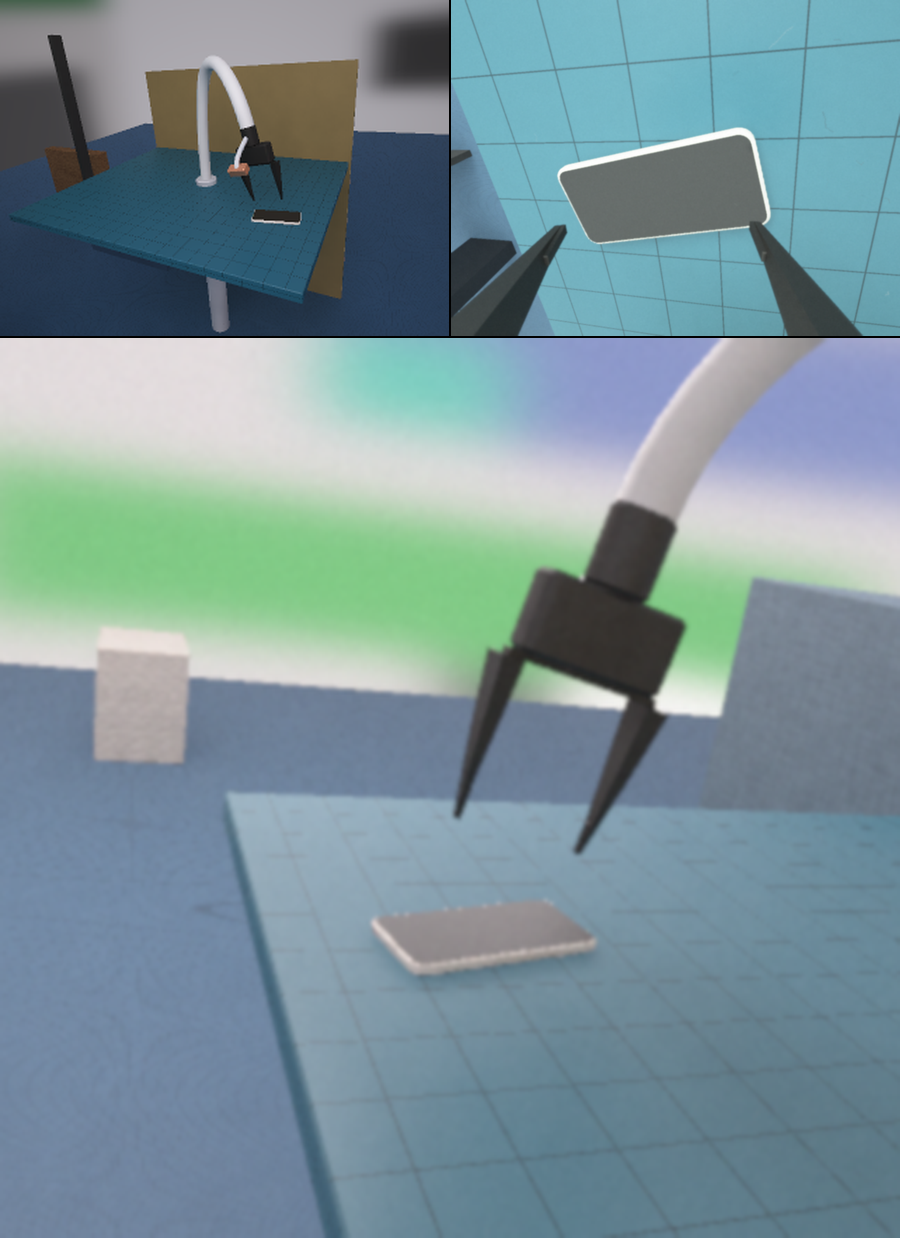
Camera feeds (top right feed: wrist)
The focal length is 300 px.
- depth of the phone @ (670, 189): 22 cm
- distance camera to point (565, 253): 28 cm
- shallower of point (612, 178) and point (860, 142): point (860, 142)
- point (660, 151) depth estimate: 20 cm
